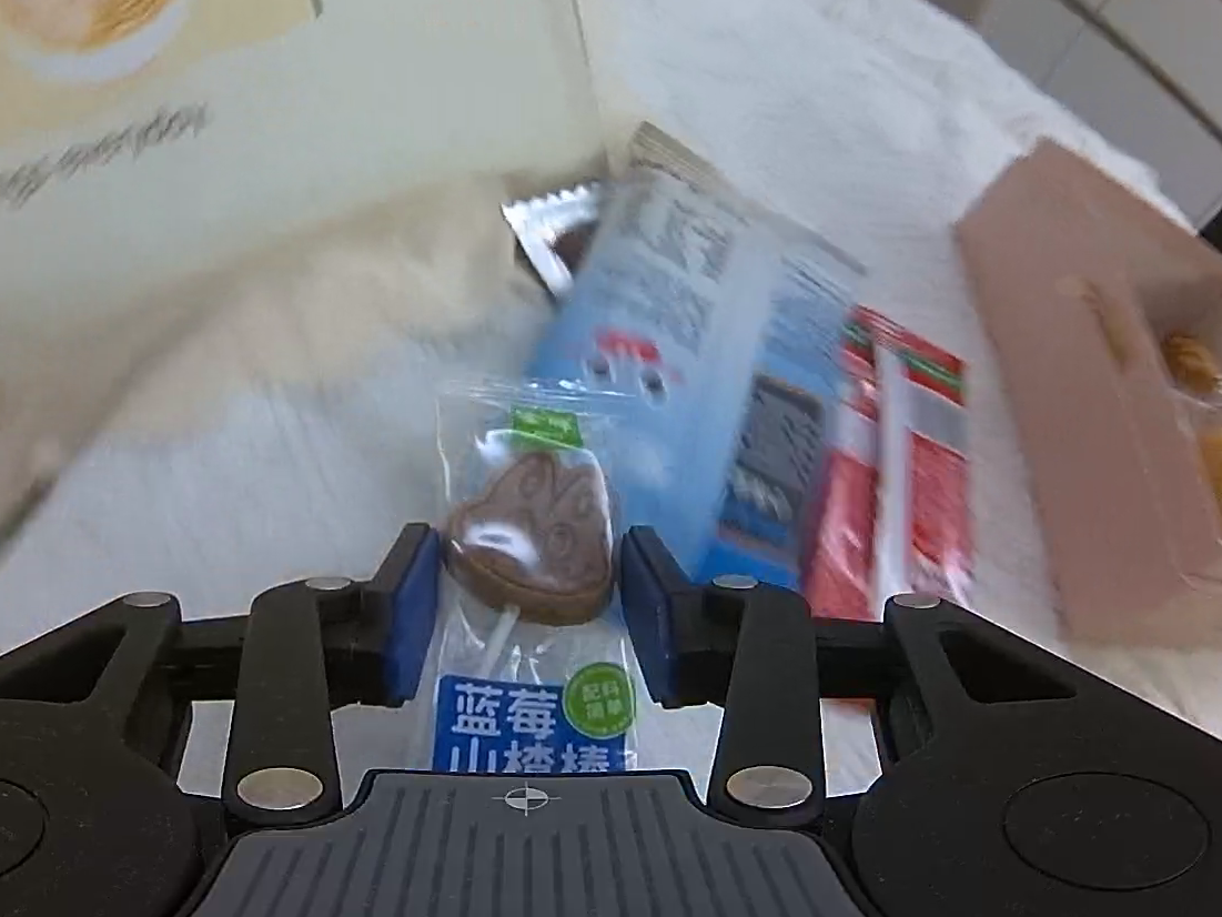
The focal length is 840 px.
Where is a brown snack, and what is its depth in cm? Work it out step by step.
Pixel: (529, 543)
Edge pixels: (447, 537), (611, 537)
Span in the image = 611 - 447 = 164 px
Actual span ≈ 2.7 cm
Distance from the camera = focal length * actual span / span in the image = 840 * 2.7 / 164 = 13.8 cm
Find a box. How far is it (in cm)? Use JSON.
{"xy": [1084, 278], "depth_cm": 26.9}
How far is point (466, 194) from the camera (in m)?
0.244
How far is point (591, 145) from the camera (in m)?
0.271
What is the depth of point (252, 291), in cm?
20.4
